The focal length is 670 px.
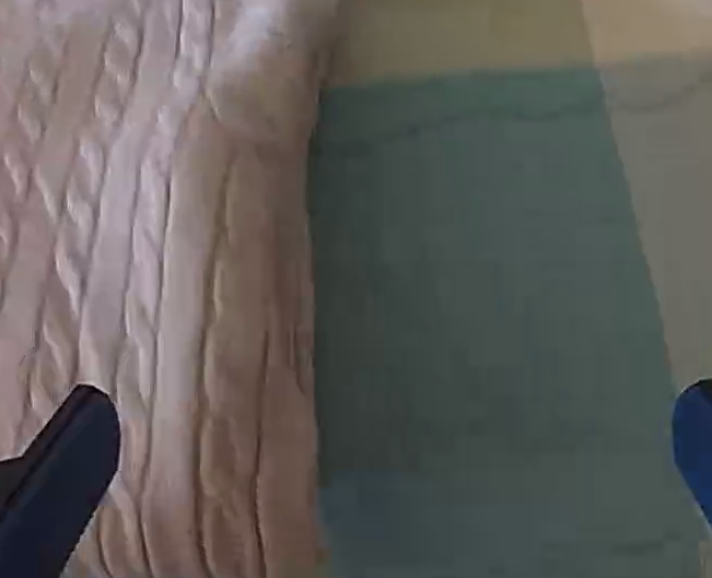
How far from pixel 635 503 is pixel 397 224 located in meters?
0.113

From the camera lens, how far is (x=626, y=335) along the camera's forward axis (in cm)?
18.5

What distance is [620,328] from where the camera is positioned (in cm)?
18.6

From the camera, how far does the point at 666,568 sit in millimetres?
157

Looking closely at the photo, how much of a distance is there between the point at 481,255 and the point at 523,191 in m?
0.026

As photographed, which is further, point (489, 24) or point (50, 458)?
point (489, 24)

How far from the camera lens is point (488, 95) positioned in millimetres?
222

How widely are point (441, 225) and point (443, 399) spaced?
0.184ft

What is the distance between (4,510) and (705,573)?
0.168 meters

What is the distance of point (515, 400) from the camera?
18.6 cm

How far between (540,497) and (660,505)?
0.034 metres

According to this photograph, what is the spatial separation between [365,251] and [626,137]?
95 mm

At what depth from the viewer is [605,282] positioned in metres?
0.193

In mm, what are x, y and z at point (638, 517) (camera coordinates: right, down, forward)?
(75, 64, 165)

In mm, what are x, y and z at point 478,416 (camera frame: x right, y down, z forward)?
(34, 37, 186)

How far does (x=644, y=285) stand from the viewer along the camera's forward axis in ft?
0.617

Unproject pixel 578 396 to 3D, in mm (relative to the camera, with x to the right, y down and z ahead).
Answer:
(62, 31, 182)

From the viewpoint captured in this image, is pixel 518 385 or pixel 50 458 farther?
pixel 518 385

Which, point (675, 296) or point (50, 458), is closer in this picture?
point (50, 458)

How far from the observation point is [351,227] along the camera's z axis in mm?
218

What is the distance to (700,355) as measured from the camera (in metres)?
0.174
